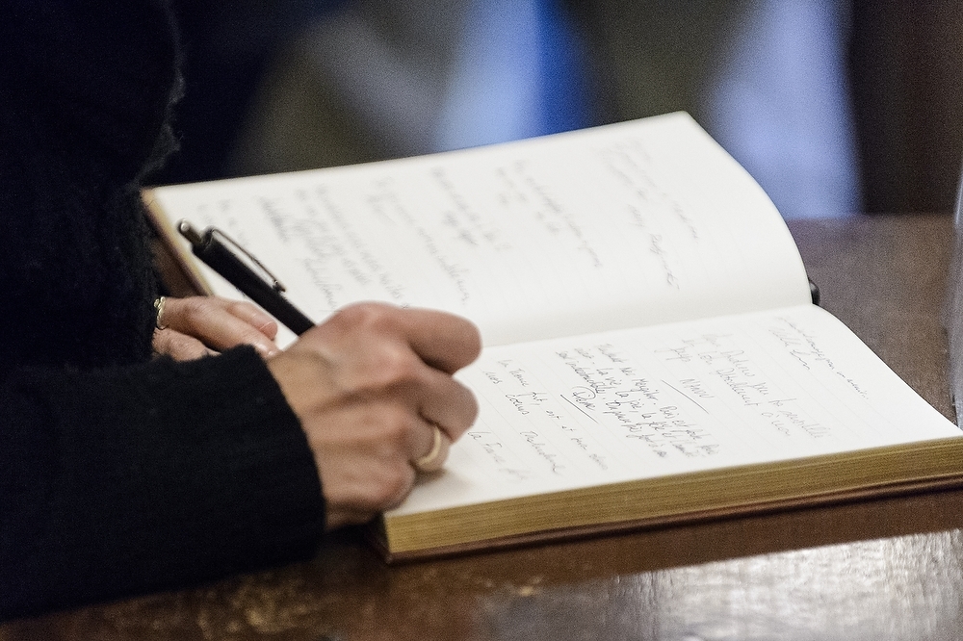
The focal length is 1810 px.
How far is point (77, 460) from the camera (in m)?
0.574
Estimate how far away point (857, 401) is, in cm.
64.5
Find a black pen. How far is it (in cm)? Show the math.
Position in the image: (245, 274)
Edge pixels: (180, 220), (308, 329)
Size in pixels = √((308 - 180)² + (329 - 220)²) = 168 px
Real size ≈ 6.7 cm
Distance = focal length × real size / size in pixels = 1810 × 6.7 / 168 = 72.2 cm
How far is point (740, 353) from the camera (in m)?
0.685
